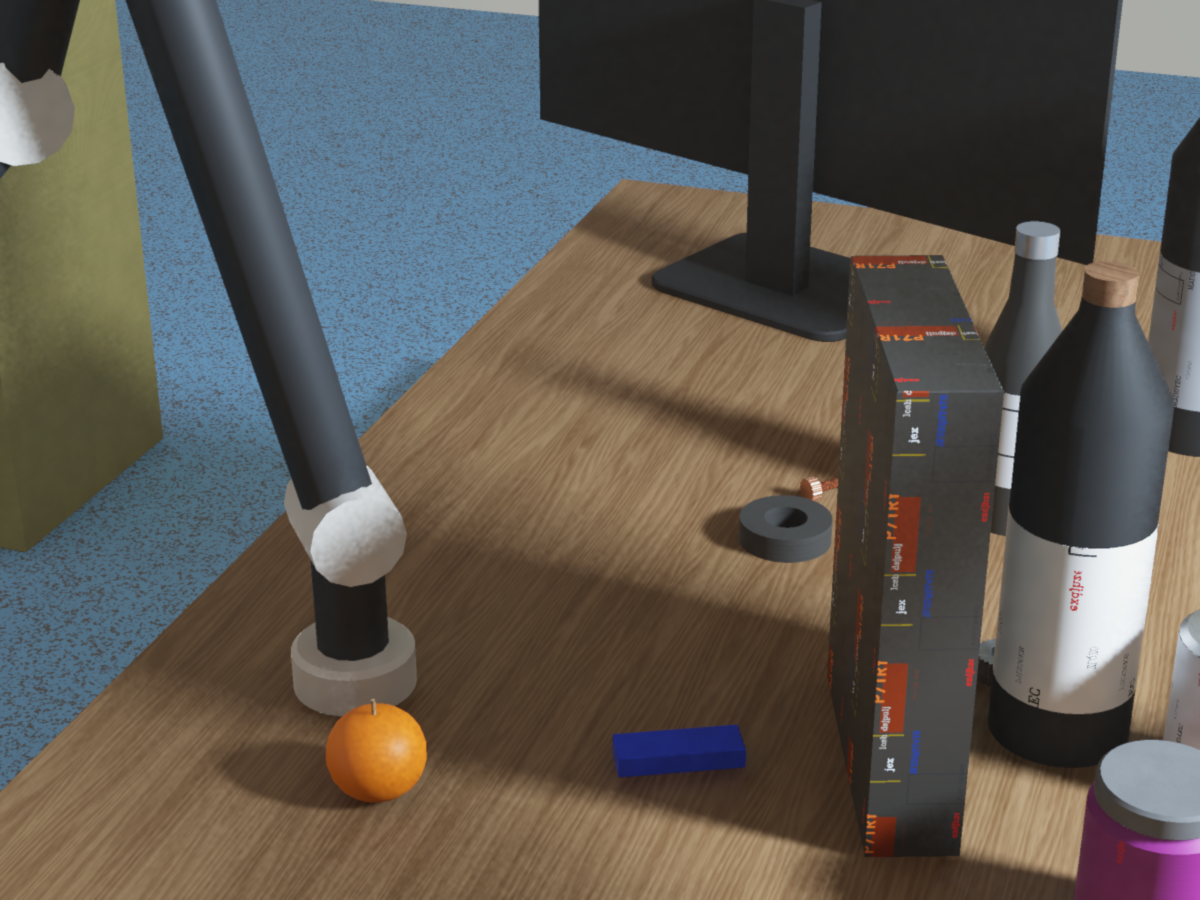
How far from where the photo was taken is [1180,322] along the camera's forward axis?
160.8 centimetres

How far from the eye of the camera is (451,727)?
4.319 feet

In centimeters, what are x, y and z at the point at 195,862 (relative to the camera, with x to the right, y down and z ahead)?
(-23.3, 23.8, 119.6)

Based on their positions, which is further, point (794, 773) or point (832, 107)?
point (832, 107)

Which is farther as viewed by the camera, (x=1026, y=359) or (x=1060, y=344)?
(x=1026, y=359)

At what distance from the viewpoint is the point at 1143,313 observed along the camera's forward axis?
1.905 metres

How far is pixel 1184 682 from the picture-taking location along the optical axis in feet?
3.971

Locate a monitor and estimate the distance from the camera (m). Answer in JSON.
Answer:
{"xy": [845, 123], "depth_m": 1.843}

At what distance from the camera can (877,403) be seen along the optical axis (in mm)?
1130

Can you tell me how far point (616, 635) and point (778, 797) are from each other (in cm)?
20.7

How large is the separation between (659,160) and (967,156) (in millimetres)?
3293

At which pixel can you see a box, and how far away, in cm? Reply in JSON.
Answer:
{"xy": [910, 550], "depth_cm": 110.5}

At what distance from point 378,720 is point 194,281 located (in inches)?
127.84

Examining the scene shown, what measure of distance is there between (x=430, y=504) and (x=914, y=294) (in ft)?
1.720

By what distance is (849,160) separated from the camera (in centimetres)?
185.5

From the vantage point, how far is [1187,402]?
5.349 ft

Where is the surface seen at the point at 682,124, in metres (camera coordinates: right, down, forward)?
(0.078, -0.309, 1.967)

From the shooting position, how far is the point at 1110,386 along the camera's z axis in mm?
1171

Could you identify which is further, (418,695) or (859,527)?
(418,695)
